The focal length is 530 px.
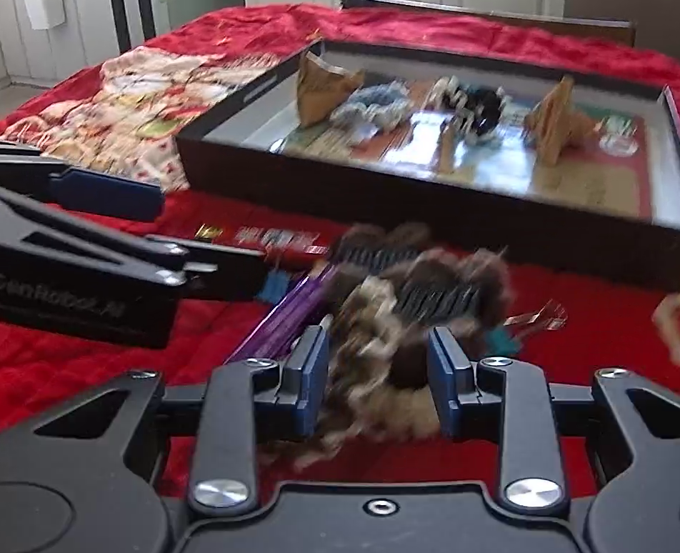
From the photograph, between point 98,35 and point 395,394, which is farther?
point 98,35

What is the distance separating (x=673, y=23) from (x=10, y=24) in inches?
142.65

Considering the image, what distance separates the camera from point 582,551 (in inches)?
1.88

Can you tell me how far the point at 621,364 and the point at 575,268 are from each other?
6.4 cm

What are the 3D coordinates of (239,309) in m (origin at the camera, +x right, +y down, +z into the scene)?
(-0.050, 0.017, 0.263)

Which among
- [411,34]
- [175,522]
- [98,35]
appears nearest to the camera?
[175,522]

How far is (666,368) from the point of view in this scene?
0.687 ft

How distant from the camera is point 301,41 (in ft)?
1.92

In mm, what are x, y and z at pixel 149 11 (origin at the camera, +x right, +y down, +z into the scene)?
(-748, -983, 1756)

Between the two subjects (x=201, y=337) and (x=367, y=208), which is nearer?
(x=201, y=337)

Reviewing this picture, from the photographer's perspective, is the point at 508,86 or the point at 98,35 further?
the point at 98,35

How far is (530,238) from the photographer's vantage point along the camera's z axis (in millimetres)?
262

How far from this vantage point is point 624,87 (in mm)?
376

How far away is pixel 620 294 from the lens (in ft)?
0.82

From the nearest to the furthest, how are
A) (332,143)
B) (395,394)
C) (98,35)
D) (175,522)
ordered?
1. (175,522)
2. (395,394)
3. (332,143)
4. (98,35)

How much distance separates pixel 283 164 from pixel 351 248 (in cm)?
8.0

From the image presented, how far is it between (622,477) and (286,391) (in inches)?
2.37

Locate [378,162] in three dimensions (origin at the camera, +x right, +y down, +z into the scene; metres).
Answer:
(0.026, -0.077, 0.353)

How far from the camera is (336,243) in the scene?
0.26 meters

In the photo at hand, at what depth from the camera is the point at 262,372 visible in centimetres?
9.5

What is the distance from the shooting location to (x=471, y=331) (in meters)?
0.19

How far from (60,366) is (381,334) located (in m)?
0.16

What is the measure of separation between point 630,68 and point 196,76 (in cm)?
47.5
